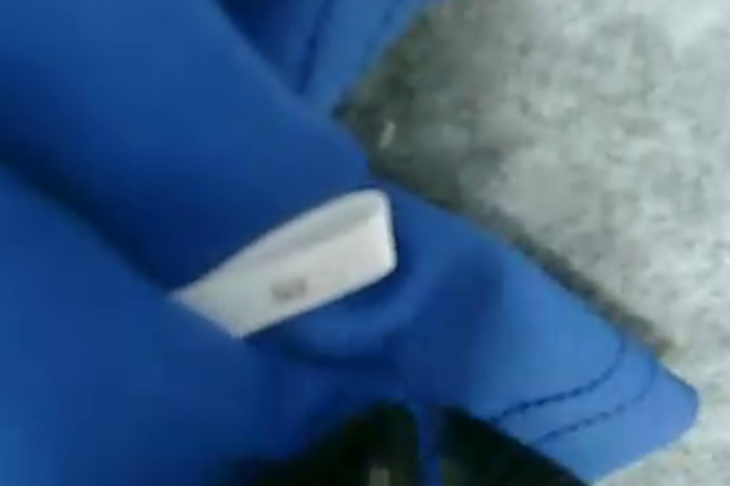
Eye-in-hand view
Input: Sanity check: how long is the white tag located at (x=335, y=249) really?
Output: 2.2 centimeters
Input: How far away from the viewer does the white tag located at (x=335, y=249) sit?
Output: 9.6 centimeters
